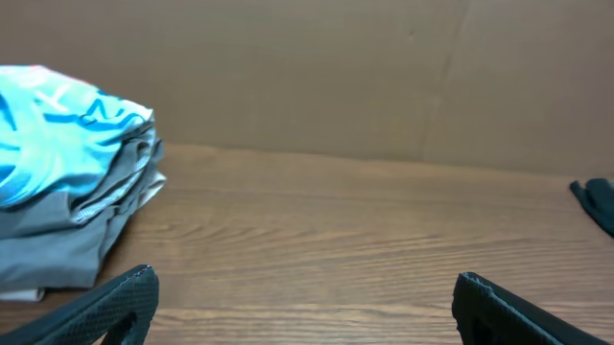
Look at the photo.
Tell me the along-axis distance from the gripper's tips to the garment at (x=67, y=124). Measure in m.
approx. 0.238 m
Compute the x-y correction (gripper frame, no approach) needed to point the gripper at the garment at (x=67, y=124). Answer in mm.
249 mm to the left, 23 mm down
